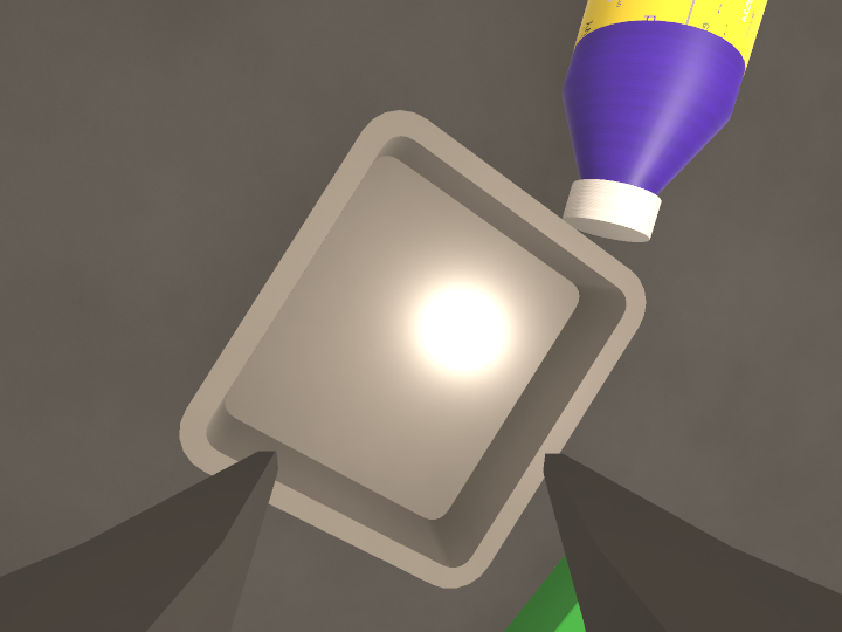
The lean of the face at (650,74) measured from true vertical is 53 degrees.
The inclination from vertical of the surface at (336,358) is 90 degrees.
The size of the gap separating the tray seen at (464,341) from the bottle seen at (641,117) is 4 mm.
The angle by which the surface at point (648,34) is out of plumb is 52 degrees.
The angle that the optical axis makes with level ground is 77 degrees.
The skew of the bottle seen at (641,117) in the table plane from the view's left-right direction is 74 degrees.
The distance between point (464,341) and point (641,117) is 97 mm.
